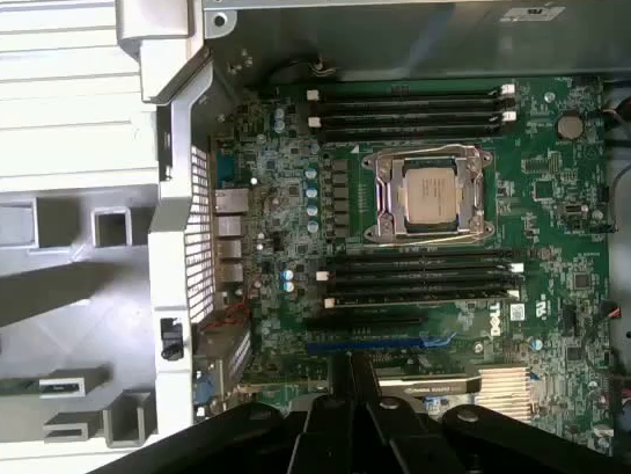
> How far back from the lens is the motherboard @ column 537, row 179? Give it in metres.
0.354
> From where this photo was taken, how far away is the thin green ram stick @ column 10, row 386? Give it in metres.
0.375
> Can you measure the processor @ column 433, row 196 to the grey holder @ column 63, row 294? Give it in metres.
0.286
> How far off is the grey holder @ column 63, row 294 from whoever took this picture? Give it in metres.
0.334
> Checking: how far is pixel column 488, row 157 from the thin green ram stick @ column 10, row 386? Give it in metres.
0.430
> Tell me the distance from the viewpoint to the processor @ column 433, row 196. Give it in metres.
0.349
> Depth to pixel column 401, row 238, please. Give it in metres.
0.355
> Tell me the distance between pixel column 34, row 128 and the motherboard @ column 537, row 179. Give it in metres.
0.413
